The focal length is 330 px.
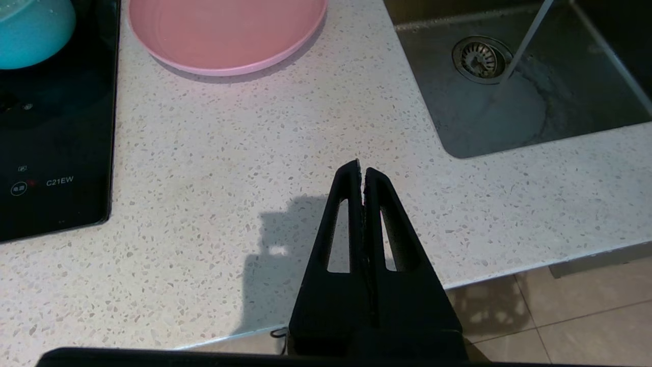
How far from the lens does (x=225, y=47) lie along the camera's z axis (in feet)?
1.113

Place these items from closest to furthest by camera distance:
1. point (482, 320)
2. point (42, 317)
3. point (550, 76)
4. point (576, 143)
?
point (42, 317) → point (576, 143) → point (550, 76) → point (482, 320)

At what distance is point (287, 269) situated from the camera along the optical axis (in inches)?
9.96

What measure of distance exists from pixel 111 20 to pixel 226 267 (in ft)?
0.974

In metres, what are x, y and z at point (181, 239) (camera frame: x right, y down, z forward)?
(-0.114, 0.040, 0.261)

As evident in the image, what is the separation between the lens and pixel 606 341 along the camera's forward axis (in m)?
0.965

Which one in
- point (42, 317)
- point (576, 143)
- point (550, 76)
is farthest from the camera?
point (550, 76)

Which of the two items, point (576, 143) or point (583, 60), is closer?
point (576, 143)

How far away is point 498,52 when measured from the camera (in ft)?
2.162

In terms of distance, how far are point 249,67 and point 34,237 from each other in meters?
0.222

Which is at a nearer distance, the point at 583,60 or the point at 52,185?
the point at 52,185

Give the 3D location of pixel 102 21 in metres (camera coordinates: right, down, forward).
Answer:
(-0.237, -0.177, 0.348)

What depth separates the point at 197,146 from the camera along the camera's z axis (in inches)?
11.51

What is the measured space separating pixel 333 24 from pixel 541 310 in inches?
42.16

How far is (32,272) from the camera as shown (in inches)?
9.81

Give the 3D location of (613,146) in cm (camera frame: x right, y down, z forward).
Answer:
(26.2, -3.9, 30.0)

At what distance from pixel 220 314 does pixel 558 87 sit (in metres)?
0.684

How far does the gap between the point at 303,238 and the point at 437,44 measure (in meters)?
0.569

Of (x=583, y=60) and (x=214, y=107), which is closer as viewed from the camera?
(x=214, y=107)

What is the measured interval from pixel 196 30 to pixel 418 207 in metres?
0.289

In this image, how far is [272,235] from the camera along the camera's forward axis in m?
0.263

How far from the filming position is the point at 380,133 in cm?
30.1

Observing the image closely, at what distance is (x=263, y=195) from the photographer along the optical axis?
0.275 metres
